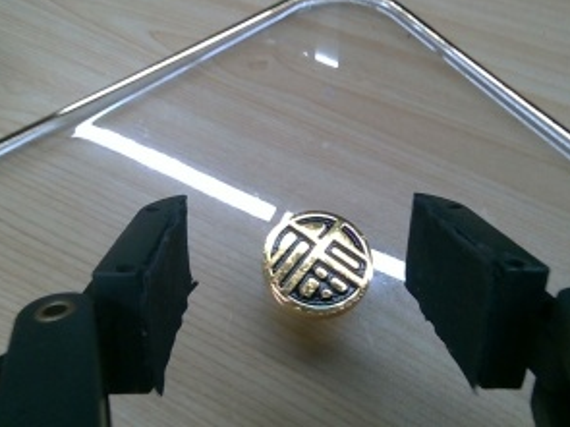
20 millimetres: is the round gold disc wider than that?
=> Yes
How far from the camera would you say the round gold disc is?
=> 125 millimetres
